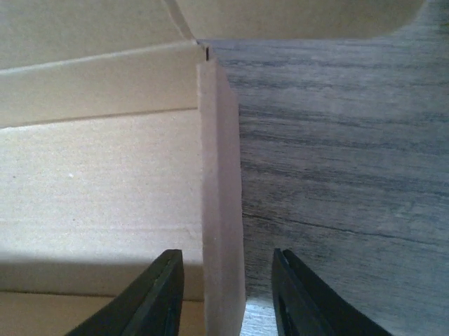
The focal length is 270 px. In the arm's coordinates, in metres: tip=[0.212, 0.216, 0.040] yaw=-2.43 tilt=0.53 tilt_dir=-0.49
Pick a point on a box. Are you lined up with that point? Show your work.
Box: pixel (121, 150)
Spot straight below the gripper: (227, 266)
Gap right in the image ≈ -0.060 m
Gap up in the image ≈ 0.045 m
Image right, in the arm's axes = (cos(yaw), sin(yaw)) = (cos(-2.43), sin(-2.43)) = (-0.757, -0.653)
Image up, in the arm's axes = (-sin(yaw), cos(yaw)) = (0.653, -0.757)
Move = gap right × image right + gap up × image up = -0.060 × (-0.757, -0.653) + 0.045 × (0.653, -0.757) = (0.075, 0.005) m
New position = tip + move = (0.212, 0.216) + (0.075, 0.005) = (0.287, 0.221) m
Length of the move = √(0.075² + 0.005²) = 0.075 m
Lined up (within 0.02 m)? 0.075 ≥ 0.02, so no
